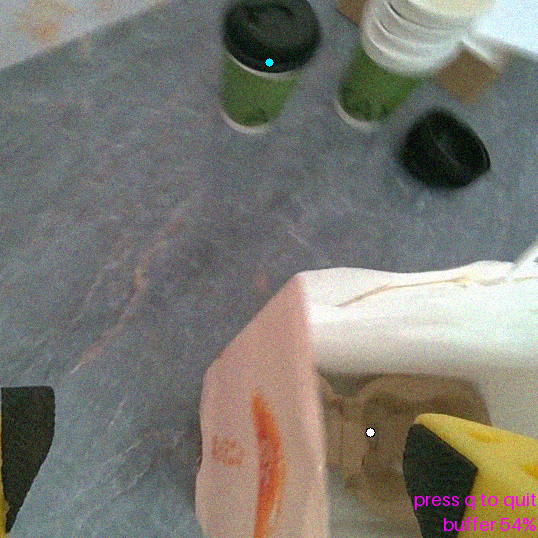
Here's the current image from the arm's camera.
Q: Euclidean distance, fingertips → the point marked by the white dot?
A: 11.9 inches
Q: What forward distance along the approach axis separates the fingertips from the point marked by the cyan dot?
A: 13.2 inches
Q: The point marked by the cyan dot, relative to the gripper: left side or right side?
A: right
